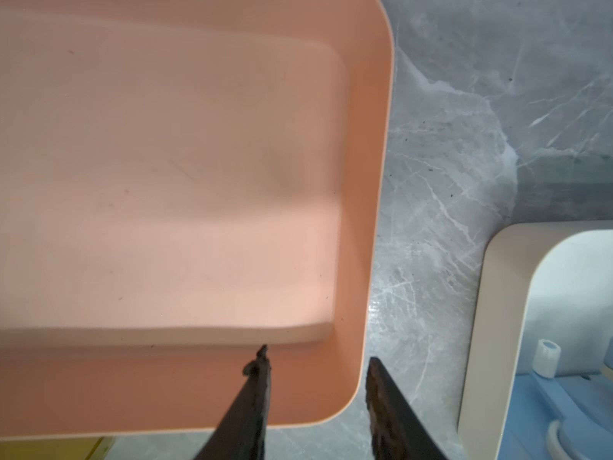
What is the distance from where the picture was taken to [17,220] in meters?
0.141

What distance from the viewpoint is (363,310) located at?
120 millimetres

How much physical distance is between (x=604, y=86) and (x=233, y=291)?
0.243 metres

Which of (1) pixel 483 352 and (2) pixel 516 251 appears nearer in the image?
(2) pixel 516 251

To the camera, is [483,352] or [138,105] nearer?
[138,105]

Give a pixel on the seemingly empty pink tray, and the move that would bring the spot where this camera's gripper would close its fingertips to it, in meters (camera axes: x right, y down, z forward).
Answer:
[161,159], offset (-0.080, -0.083, 0.040)

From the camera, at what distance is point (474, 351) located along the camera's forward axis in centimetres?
17.0

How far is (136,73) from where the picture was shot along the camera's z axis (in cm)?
12.6

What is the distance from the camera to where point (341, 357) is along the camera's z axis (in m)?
0.150

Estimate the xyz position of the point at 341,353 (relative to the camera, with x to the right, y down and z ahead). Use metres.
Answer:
(0.021, 0.068, 0.151)

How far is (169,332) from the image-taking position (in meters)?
0.162

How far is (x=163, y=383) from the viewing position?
14.8 centimetres

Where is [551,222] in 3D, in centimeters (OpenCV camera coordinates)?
(15.7, -0.4, 15.5)

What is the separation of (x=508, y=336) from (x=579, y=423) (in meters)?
0.059

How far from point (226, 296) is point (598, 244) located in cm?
24.1

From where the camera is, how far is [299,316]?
0.163m

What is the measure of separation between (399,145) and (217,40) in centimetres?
10.4

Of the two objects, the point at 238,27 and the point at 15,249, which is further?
the point at 15,249
